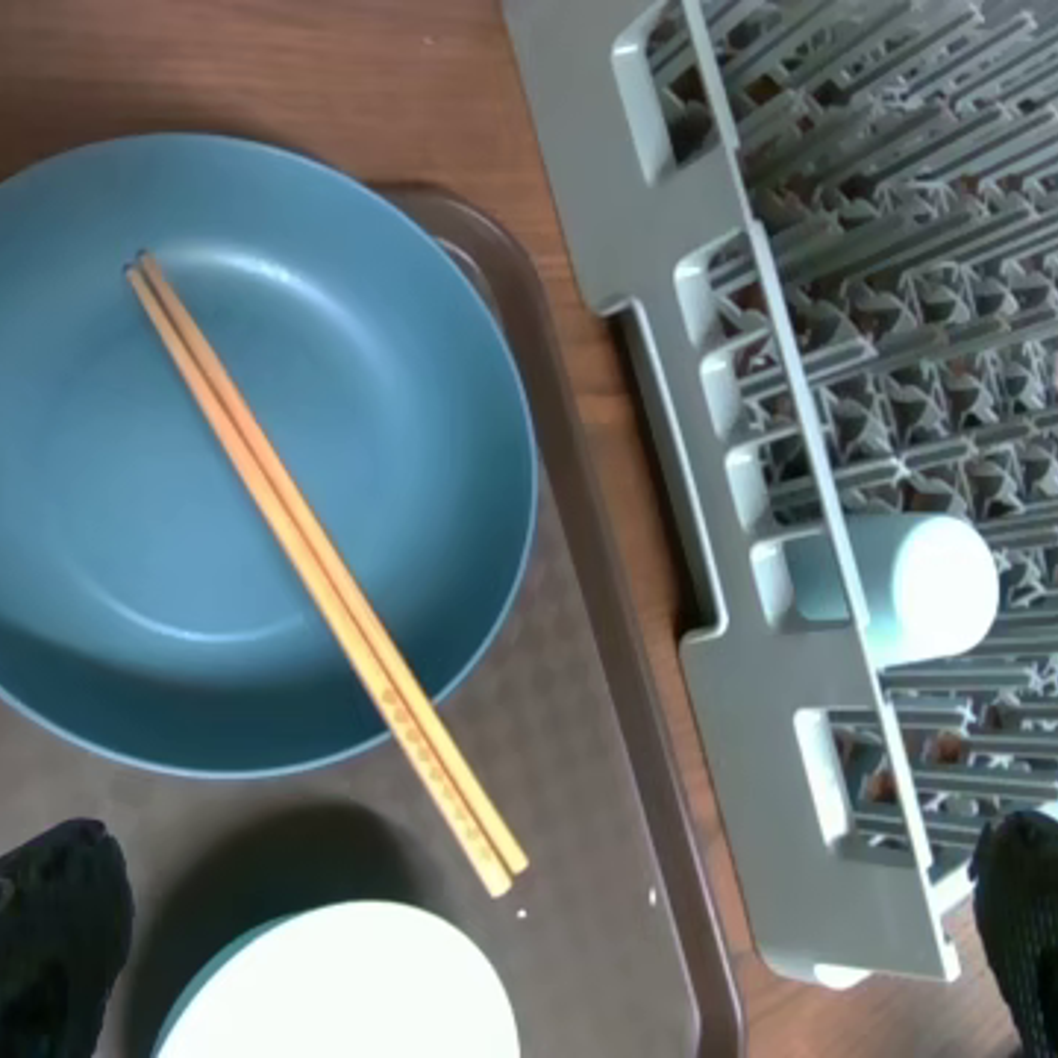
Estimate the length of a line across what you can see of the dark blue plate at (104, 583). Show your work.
True size: about 18.5 cm
Edge pixels: (12, 181), (352, 671)
Size in pixels = sqrt((352 - 12)^2 + (671 - 181)^2) = 596 px
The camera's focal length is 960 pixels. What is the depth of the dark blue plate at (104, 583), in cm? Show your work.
Depth = focal length * true size / size in pixels = 960 * 18.5 / 596 = 29.8 cm
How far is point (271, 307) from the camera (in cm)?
35.0
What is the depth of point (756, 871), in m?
0.427
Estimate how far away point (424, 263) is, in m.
0.342
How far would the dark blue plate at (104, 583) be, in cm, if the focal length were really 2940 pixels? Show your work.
Depth = focal length * true size / size in pixels = 2940 * 18.5 / 596 = 91.3 cm
